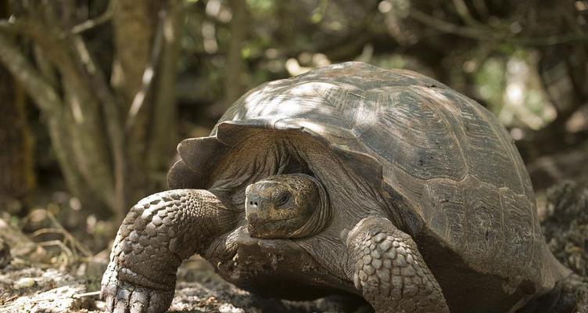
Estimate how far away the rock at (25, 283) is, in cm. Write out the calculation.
Opposite edges: (14, 283), (36, 282)
True span ≈ 11.6 cm
Span in pixels = √((36 − 14)² + (283 − 282)²) = 22 px
Focal length ≈ 610 px
Depth = focal length × true span / span in pixels = 610 × 11.6 / 22 = 321.6 cm
